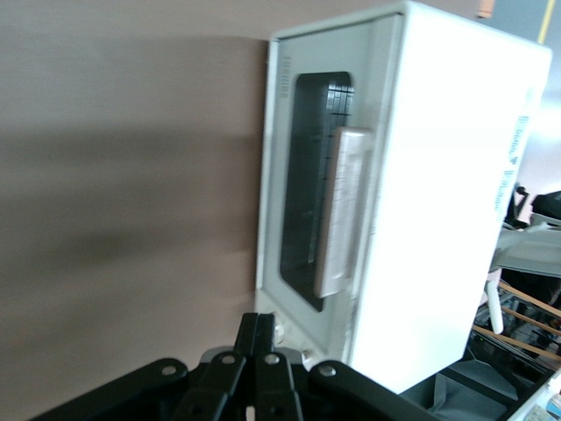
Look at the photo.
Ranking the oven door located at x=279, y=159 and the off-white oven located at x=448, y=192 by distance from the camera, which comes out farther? The farther one is the oven door.
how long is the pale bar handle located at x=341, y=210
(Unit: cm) That's around 13.2 cm.
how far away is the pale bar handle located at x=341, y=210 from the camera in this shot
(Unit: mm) Its depth is about 255 mm.
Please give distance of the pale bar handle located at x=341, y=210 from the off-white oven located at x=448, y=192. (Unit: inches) Estimated: 4.1 in.
